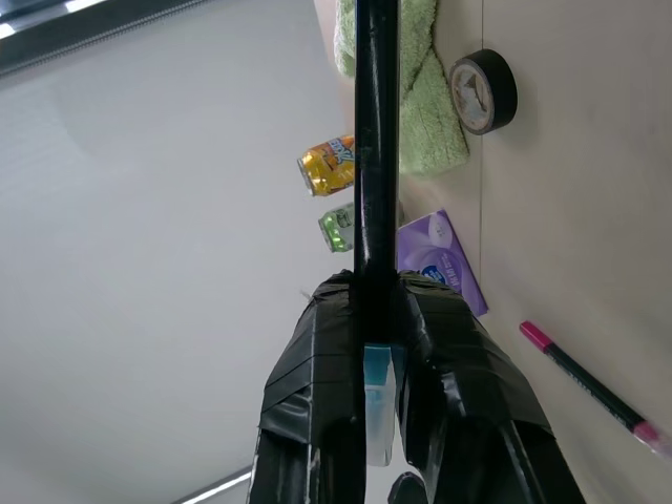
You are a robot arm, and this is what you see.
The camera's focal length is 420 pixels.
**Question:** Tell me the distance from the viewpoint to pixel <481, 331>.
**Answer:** Roughly 7.0 centimeters.

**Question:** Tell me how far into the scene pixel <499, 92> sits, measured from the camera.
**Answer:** Looks like 23.6 centimeters.

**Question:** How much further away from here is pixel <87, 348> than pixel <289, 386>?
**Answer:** Pixel <87, 348> is farther by 78.6 centimeters.

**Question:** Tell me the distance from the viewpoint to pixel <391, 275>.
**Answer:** Around 9.2 centimeters.

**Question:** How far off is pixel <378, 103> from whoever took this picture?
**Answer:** About 8.4 centimeters.

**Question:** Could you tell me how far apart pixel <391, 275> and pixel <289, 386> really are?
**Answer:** 3.9 centimeters or so.

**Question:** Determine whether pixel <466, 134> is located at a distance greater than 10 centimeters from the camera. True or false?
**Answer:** True.

